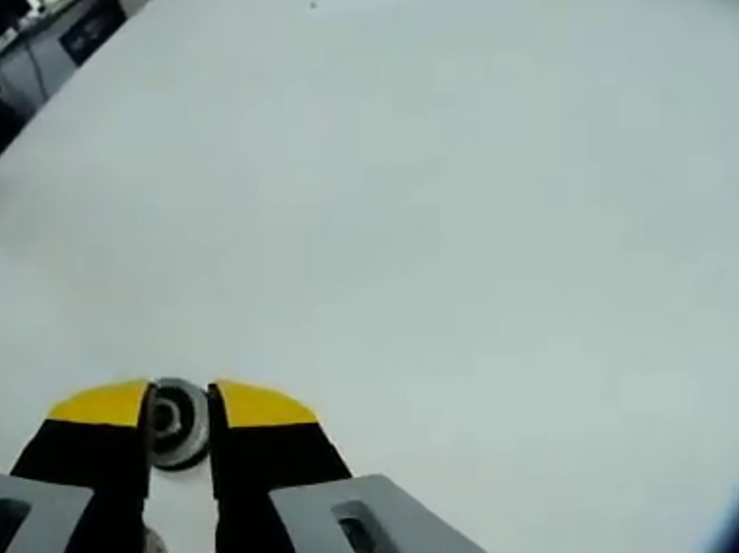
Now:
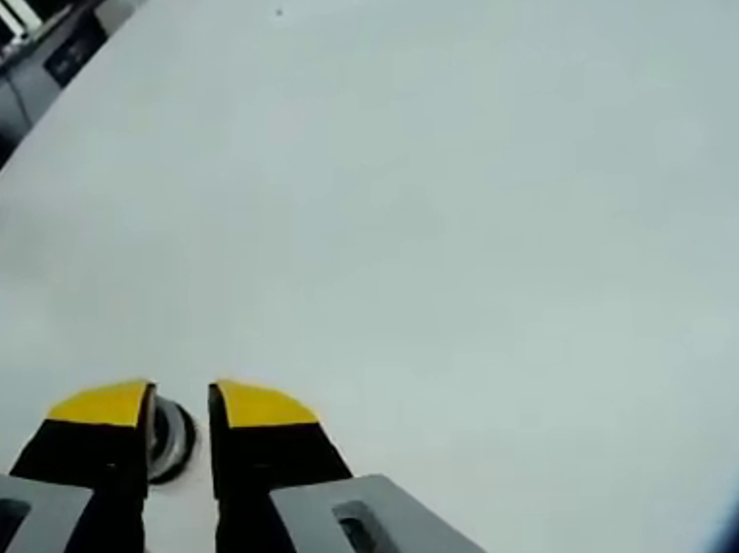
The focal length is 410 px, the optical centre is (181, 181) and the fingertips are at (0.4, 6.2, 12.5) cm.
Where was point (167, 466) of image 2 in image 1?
[193, 451]
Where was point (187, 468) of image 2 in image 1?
[204, 455]
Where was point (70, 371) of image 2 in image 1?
[79, 352]
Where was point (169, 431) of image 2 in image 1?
[195, 413]
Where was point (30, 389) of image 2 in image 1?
[31, 370]
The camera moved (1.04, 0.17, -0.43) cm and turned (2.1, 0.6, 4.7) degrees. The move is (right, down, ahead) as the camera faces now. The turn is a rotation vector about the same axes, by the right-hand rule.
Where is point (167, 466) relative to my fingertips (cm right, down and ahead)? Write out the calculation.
Same point in image 1: (193, 451)
Lens distortion: too large to triangulate
Estimated depth ≈ 14.2 cm
Right of the camera ≈ -0.6 cm
Down from the camera ≈ 12.0 cm
Offset = (right, down, depth) - fingertips = (-0.6, 12.0, 14.2) - (0.4, 6.2, 12.5) = (-1.0, 5.8, 1.7) cm
Would the fingertips close on that exact spot? no
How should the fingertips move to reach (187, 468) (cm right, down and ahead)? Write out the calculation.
Same point in image 1: (204, 455)
Lens distortion: too large to triangulate
Estimated depth ≈ 15.1 cm
Right of the camera ≈ 0.3 cm
Down from the camera ≈ 12.9 cm
Offset = (right, down, depth) - fingertips = (0.3, 12.9, 15.1) - (0.4, 6.2, 12.5) = (-0.1, 6.7, 2.6) cm
Would the fingertips close on that exact spot? no
